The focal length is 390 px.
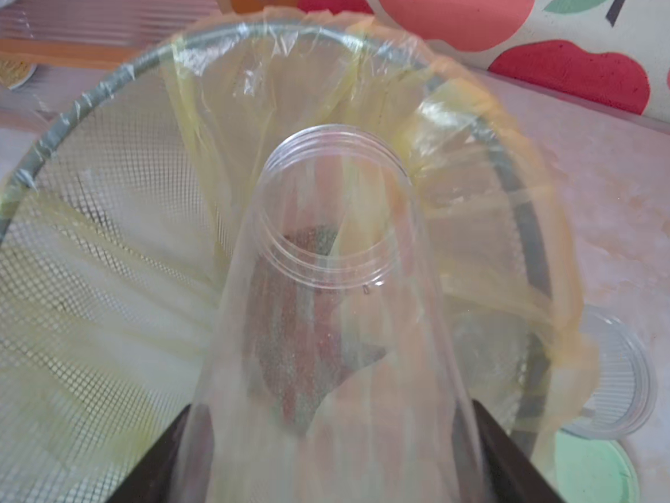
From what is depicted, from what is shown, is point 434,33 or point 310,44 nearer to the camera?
point 310,44

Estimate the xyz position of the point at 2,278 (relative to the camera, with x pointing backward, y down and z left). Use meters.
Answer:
(-0.166, 0.010, 0.144)

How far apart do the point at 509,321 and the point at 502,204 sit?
39 millimetres

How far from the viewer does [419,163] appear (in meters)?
0.16

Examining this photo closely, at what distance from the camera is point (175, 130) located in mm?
210

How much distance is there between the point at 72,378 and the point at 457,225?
0.19 m

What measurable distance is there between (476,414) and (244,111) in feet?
0.59

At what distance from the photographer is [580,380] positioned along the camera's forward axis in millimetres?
130

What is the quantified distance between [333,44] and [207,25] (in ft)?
0.21

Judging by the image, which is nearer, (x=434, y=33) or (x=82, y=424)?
(x=82, y=424)

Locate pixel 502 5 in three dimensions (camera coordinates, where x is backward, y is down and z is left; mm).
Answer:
(-424, -267, -195)

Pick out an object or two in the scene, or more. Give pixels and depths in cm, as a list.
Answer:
- green lid (596, 475): 35.7 cm

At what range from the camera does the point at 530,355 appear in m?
0.14

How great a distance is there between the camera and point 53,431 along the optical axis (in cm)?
16.8

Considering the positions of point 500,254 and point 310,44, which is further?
point 310,44

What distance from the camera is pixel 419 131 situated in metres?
0.16

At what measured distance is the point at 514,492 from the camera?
0.237 ft

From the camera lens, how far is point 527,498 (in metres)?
0.07
